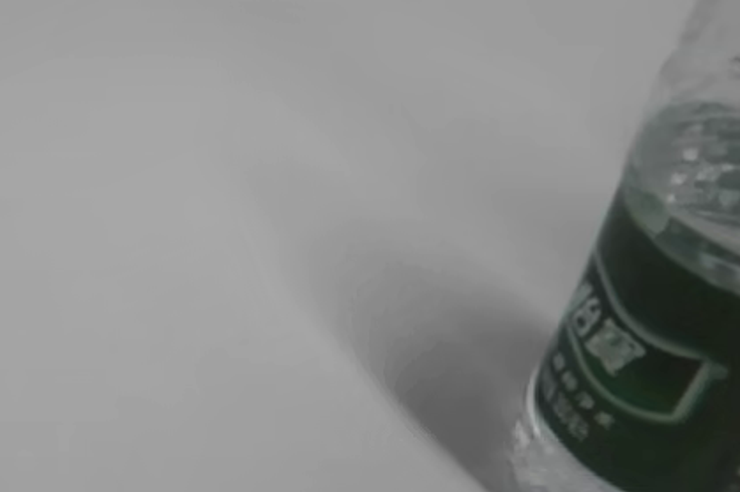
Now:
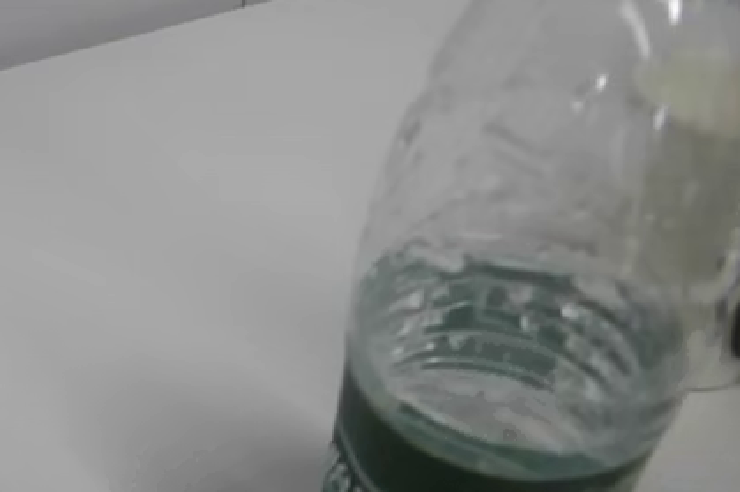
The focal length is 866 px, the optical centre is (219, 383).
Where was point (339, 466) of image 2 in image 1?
[589, 301]
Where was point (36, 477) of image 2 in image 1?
[264, 314]
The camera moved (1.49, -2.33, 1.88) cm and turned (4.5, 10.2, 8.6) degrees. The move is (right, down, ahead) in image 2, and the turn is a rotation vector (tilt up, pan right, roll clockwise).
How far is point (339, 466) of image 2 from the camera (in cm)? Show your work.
In image 1: (589, 301)
Lens distortion: small
With the camera's turn undone = (589, 301) rotated by (-4.5, -10.2, -8.6) degrees = (407, 332)
Disparity in y = 332 - 466 = -134 px
Pixels from centre = 332 - 383 = -51 px
Depth = (focal length · move down - pixels from centre · move ahead) / disparity = (866 · (-2.33) - (-51) · 1.88) / (-134) = (-2017.78 - (-95.88)) / (-134) = -1921.9 / (-134) = 14.3 cm
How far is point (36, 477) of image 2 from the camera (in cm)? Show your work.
In image 1: (264, 314)
Lens distortion: small
With the camera's turn undone = (264, 314) rotated by (-4.5, -10.2, -8.6) degrees = (104, 387)
Disparity in y = 387 - 477 = -90 px
Pixels from centre = 387 - 383 = 4 px
Depth = (focal length · move down - pixels from centre · move ahead) / disparity = (866 · (-2.33) - 4 · 1.88) / (-90) = (-2017.78 - 7.52) / (-90) = -2025.3 / (-90) = 22.5 cm
